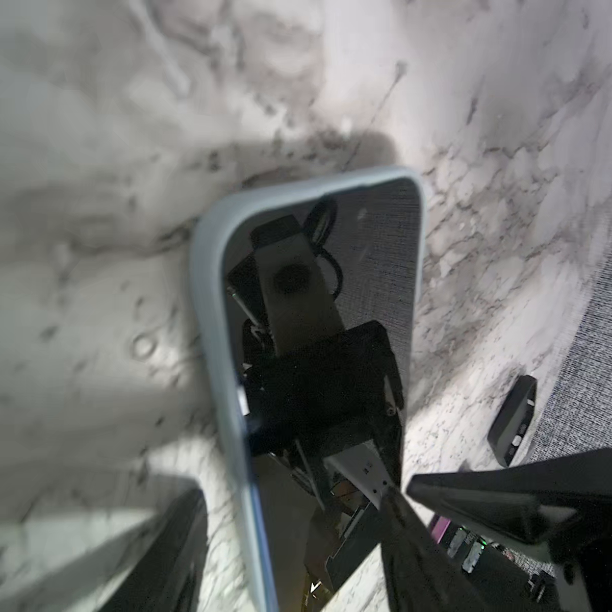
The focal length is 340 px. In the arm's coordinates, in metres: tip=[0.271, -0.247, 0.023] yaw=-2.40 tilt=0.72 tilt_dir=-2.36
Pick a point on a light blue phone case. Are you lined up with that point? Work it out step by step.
Light blue phone case: at (210, 296)
Spot straight below the gripper: (276, 500)
Gap right in the picture ≈ -0.010 m
Gap up in the picture ≈ 0.058 m
Picture right, in the arm's axes = (cos(yaw), sin(yaw)) = (cos(-2.40), sin(-2.40)) = (-0.737, -0.675)
Picture up, in the arm's axes = (-sin(yaw), cos(yaw)) = (0.675, -0.737)
Move = gap right * picture right + gap up * picture up = -0.010 * (-0.737, -0.675) + 0.058 * (0.675, -0.737) = (0.047, -0.036) m
Goal = tip + move = (0.271, -0.247) + (0.047, -0.036) = (0.318, -0.283) m
Distance to move = sqrt(0.047^2 + (-0.036)^2) = 0.059 m
Lined up (within 0.02 m)? 0.059 >= 0.02, so no
